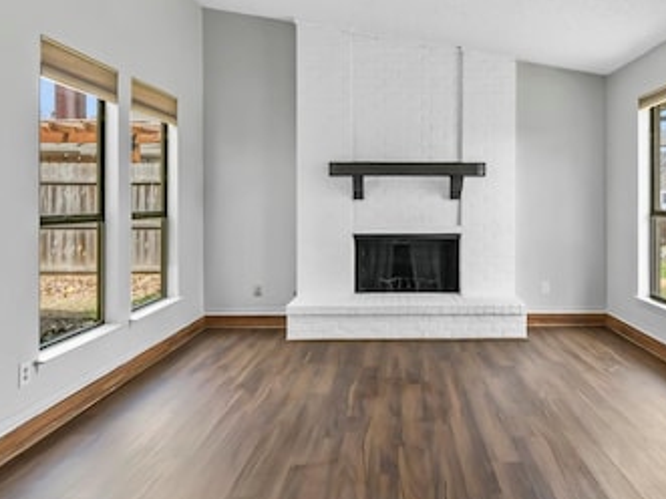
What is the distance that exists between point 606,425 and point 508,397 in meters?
0.65

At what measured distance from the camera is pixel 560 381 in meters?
3.75

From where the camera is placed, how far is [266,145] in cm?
569

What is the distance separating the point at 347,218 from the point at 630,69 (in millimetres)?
3016

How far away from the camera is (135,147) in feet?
15.8

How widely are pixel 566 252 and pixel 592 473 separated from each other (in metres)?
3.40

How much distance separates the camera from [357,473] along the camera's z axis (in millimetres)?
2571

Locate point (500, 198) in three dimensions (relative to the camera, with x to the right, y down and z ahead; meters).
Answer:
(1.69, -0.52, 5.36)

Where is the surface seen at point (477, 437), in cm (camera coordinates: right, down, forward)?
(77, 98, 290)

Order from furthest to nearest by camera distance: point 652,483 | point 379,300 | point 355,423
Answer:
point 379,300 → point 355,423 → point 652,483

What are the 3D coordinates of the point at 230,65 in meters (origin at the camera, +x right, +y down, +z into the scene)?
(-1.00, -1.86, 5.67)

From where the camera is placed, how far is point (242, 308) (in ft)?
19.0

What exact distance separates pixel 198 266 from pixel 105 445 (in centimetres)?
271

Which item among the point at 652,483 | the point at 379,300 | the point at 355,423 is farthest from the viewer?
the point at 379,300

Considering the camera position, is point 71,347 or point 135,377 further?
point 135,377

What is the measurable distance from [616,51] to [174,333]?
453 cm

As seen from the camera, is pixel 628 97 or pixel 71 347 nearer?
pixel 71 347

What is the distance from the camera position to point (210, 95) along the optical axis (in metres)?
5.69

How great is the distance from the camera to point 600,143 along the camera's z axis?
5361 millimetres

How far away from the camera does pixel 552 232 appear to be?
5.46 metres

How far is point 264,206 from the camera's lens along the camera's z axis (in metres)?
5.73

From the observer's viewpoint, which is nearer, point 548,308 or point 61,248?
point 61,248

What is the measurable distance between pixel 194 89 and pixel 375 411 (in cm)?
357
